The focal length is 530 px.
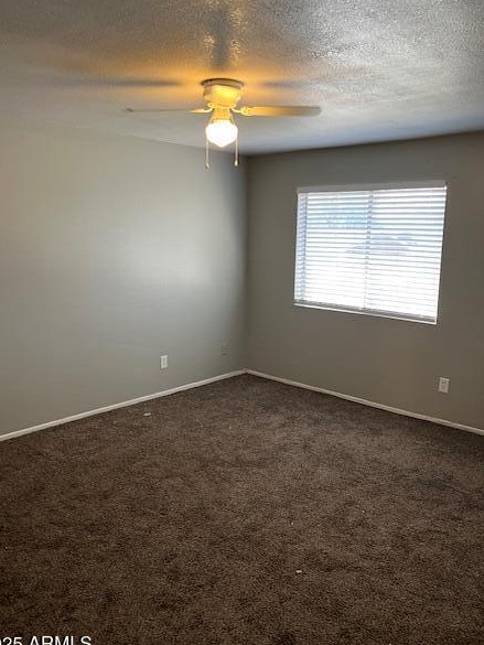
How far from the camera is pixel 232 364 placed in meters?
5.65

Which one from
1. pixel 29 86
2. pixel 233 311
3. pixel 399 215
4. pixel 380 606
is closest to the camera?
pixel 380 606

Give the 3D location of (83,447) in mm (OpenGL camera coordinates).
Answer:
(-1150, -902, -3808)

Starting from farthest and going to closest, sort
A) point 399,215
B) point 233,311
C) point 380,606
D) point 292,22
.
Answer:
1. point 233,311
2. point 399,215
3. point 380,606
4. point 292,22

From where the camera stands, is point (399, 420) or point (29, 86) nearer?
point (29, 86)

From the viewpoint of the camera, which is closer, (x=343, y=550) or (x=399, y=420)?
(x=343, y=550)

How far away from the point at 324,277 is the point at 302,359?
33.9 inches

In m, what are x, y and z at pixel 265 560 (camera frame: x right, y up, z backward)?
(0.11, -1.17, -2.59)

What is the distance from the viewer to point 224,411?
460 centimetres

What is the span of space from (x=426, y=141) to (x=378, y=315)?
4.86ft

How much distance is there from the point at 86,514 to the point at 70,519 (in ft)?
0.31

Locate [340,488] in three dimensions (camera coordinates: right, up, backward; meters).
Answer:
(0.61, -1.04, -3.29)

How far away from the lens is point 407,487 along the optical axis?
3.33 meters

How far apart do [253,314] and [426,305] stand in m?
1.92

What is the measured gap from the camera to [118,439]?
3.96 metres

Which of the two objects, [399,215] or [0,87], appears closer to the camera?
[0,87]

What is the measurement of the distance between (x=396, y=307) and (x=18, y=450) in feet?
10.6

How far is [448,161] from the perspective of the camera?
409cm

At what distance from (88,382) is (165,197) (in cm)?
175

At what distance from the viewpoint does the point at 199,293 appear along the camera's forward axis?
516cm

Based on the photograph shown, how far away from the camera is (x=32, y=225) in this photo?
3.87 meters

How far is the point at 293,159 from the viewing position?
5063 mm

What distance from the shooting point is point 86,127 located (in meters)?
3.96
